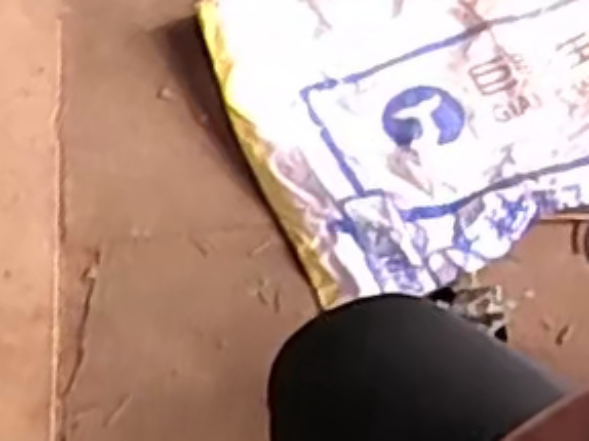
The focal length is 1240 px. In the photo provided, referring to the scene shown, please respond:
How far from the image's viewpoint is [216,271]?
110.9 cm

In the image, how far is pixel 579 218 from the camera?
1116 millimetres

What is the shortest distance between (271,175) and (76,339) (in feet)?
0.773

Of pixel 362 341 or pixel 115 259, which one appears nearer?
pixel 362 341

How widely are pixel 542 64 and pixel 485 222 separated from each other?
0.613 ft

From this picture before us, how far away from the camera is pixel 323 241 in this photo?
111.1 cm

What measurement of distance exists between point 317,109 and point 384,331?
0.520 m

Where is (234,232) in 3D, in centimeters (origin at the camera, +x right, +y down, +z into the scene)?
(-5.4, 1.1, 112.8)

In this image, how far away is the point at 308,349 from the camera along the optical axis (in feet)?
2.241

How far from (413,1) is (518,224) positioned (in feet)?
0.895

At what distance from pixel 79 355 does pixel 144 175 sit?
0.195 meters

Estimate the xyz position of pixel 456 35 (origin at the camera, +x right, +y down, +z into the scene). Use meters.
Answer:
(0.156, -0.178, 1.226)

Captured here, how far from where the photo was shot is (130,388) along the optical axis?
1046mm

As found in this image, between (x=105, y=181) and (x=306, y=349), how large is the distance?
51.4cm

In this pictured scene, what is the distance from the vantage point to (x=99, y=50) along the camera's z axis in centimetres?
124.2

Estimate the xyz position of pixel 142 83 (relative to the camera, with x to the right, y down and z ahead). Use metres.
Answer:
(-0.149, -0.135, 1.218)

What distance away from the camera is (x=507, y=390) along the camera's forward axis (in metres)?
0.672

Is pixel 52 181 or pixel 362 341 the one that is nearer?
pixel 362 341

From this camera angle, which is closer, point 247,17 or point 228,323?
point 228,323

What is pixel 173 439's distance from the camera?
40.55 inches

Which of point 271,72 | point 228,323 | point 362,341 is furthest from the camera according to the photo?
point 271,72

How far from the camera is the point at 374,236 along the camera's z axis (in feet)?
3.616

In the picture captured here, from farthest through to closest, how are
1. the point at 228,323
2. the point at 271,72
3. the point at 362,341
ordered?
1. the point at 271,72
2. the point at 228,323
3. the point at 362,341
